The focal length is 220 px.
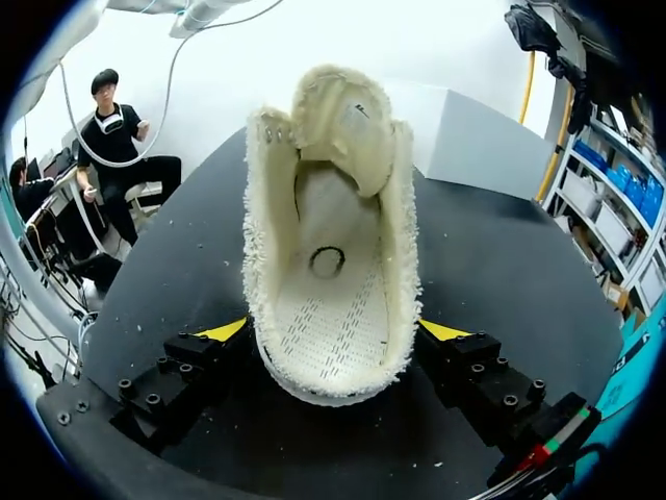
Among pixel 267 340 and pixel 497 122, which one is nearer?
pixel 267 340

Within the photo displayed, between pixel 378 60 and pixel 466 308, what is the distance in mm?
1503

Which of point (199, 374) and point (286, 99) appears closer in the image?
point (199, 374)

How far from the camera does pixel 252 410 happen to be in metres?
0.083

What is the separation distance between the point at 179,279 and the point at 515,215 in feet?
1.413

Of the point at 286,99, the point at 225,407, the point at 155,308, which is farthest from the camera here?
the point at 286,99

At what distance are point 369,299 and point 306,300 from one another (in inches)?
1.45

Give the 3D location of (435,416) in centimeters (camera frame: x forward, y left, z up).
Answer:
(8.3, -5.5, -9.1)

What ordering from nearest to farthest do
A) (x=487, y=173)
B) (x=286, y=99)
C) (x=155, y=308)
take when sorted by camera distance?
(x=155, y=308)
(x=487, y=173)
(x=286, y=99)

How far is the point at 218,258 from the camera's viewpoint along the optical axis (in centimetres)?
15.4

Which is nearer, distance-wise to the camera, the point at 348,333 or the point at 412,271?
the point at 412,271

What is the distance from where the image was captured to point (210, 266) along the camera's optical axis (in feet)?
0.484

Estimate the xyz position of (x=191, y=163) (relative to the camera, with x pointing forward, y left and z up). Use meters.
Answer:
(1.386, 1.132, 0.669)

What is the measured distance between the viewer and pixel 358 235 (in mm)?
168

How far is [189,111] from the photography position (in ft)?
3.618

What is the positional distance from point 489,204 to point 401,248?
0.278m

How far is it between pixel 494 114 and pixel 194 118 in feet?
5.658

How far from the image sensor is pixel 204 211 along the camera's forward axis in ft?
0.649

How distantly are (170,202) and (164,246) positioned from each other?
3.51 inches

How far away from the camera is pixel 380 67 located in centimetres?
102.7

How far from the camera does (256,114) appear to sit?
0.092 metres

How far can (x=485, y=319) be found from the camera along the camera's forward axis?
0.428 feet

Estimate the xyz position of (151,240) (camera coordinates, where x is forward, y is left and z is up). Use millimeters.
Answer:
(162, 181, 7)
